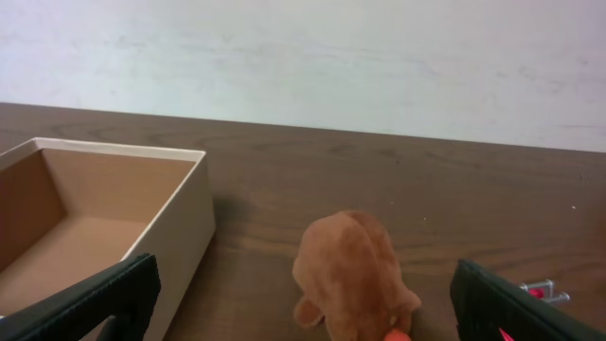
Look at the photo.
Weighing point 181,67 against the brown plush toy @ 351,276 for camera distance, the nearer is the brown plush toy @ 351,276.
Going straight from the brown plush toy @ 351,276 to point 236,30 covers 47 centimeters.
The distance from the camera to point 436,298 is 29 centimeters.
